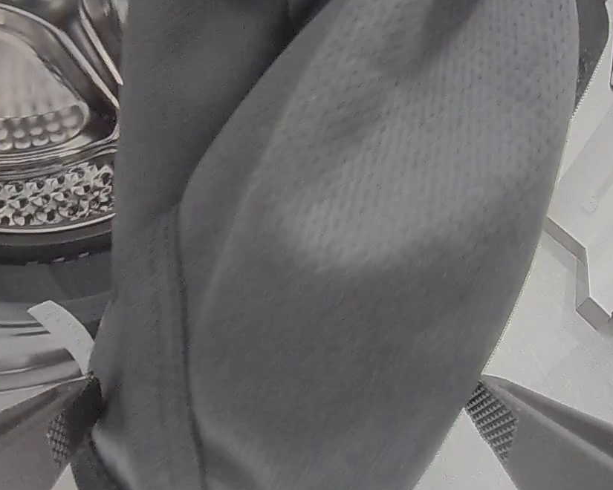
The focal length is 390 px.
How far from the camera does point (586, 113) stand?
1763 mm

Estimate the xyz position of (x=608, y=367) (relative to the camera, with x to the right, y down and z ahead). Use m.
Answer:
(1.167, 0.509, 1.276)

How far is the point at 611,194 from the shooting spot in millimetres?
1970

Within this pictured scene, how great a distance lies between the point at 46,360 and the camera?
24.4 cm

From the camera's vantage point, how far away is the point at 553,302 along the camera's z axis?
1493 mm

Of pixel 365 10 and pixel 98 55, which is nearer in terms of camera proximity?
pixel 365 10

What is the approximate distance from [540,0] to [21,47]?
1.503ft

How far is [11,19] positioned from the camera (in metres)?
0.278

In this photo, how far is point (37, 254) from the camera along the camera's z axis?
24.2 cm

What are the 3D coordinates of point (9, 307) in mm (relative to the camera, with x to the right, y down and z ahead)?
(-175, 43, 192)

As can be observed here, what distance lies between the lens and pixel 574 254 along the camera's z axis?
7.150 feet

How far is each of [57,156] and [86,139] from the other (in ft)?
0.147

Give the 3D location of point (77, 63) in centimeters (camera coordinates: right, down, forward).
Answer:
(-26.4, -20.4, 36.5)

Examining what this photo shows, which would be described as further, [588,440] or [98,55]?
[98,55]

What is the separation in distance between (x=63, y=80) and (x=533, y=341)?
142.6 centimetres

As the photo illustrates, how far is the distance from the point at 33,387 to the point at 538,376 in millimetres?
1231

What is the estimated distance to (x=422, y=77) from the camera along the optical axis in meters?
0.061

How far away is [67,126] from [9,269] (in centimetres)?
28.3

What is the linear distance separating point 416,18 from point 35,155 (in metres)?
0.501

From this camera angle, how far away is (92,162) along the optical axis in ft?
1.468
